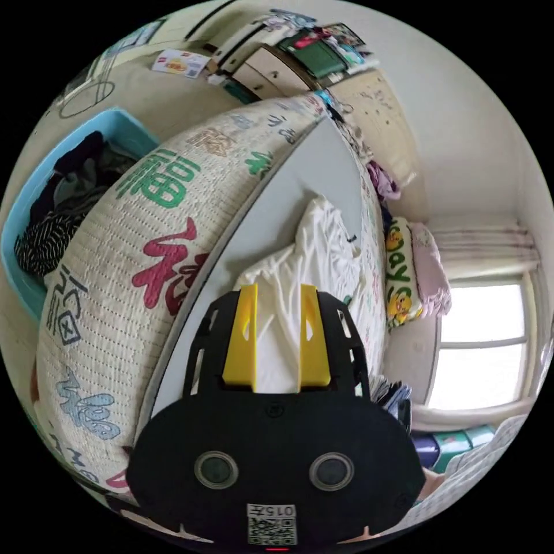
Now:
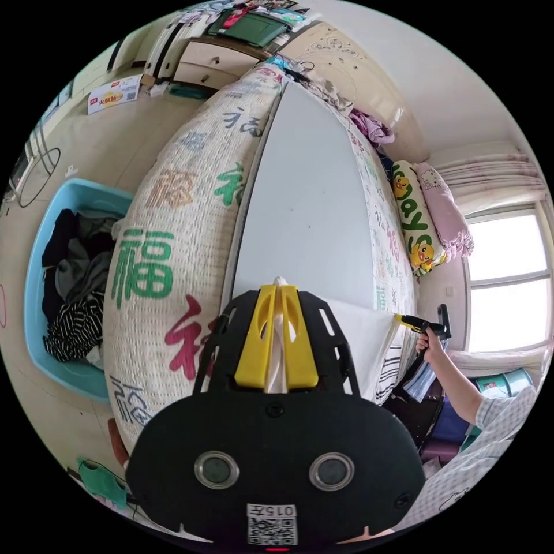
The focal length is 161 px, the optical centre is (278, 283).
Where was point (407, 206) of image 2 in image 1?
[395, 258]
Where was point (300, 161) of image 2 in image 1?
[317, 175]
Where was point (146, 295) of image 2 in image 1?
[152, 198]
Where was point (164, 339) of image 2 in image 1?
[145, 245]
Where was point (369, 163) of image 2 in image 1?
[371, 210]
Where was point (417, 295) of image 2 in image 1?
[386, 344]
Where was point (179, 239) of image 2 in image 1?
[204, 175]
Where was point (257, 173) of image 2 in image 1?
[280, 167]
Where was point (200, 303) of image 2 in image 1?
[198, 231]
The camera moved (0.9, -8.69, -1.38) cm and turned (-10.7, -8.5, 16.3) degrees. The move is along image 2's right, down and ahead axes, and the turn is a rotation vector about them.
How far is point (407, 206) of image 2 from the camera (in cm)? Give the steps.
Same point in image 1: (395, 258)
Lens distortion: too large to triangulate
Depth by eye ~ 86.2 cm
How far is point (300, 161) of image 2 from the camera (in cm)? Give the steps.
Same point in image 1: (317, 175)
Lens distortion: too large to triangulate
Depth by eye ~ 29.7 cm
